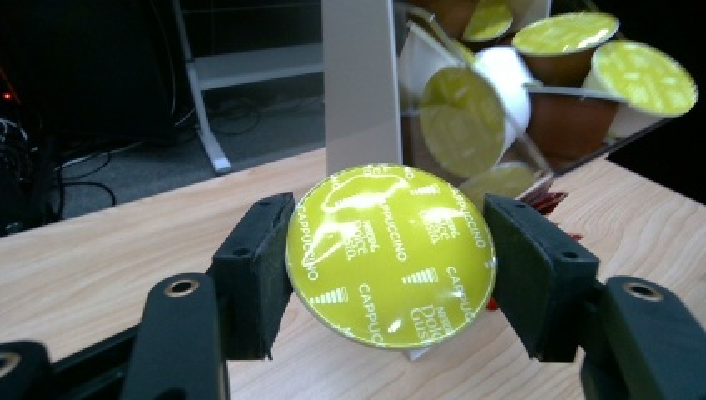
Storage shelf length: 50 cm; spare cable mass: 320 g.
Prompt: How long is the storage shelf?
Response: 50 cm

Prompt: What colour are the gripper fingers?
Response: The gripper fingers are black.

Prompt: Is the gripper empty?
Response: No, it's holding a capsule.

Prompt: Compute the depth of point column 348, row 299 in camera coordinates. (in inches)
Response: 3.1

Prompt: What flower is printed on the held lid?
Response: There is no flower on the lid; it has printed text and small logos.

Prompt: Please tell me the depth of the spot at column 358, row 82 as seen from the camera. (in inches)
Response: 8.5

